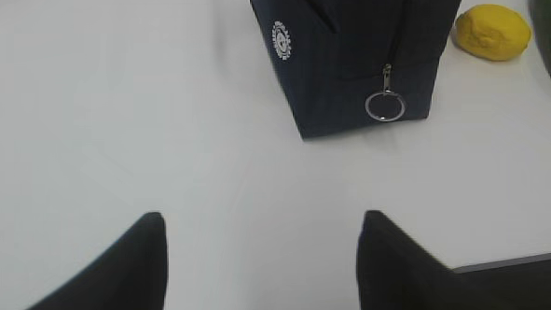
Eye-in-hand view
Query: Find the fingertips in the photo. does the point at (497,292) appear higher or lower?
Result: Lower.
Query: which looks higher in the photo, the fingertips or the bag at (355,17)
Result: The bag at (355,17).
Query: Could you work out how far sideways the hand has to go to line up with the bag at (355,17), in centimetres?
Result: 6.7cm to the right.
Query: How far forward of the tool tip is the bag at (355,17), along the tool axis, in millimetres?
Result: 220mm.
